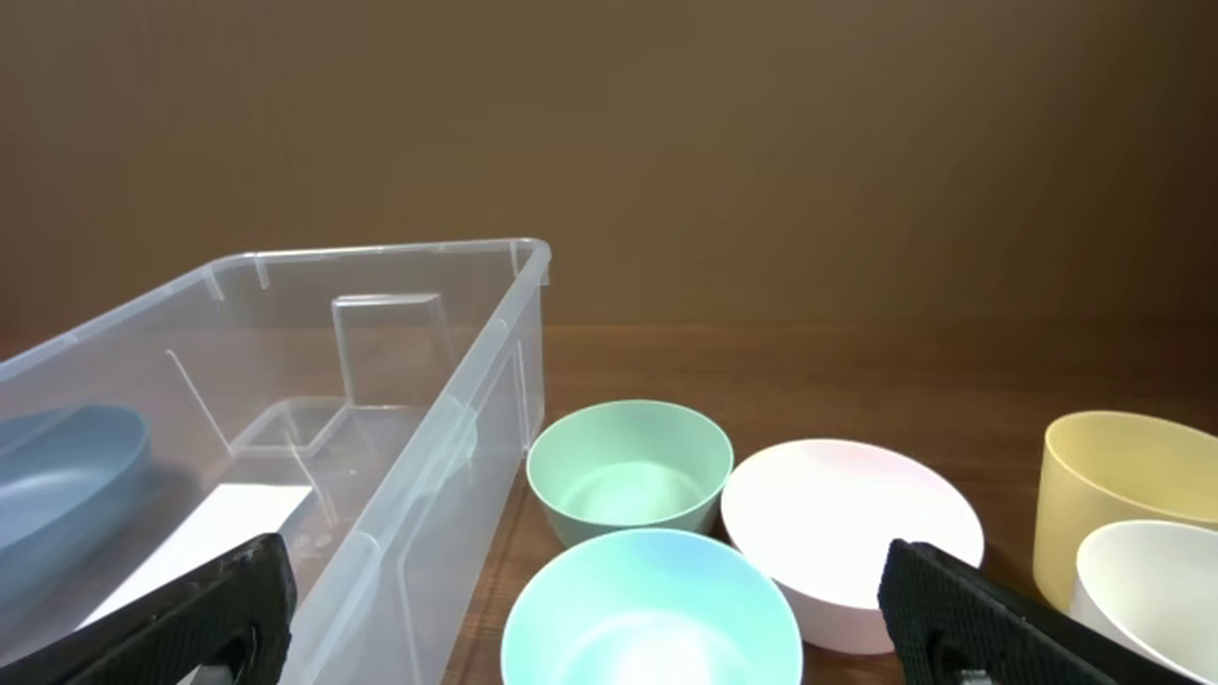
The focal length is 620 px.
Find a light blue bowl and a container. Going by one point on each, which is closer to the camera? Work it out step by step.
Light blue bowl: at (649, 609), depth ≈ 30.5 cm
Container: at (324, 371), depth ≈ 52.0 cm
Depths: 30.5 < 52.0
Closer: light blue bowl
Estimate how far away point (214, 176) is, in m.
0.64
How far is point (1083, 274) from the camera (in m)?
0.56
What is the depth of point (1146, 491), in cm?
29.6
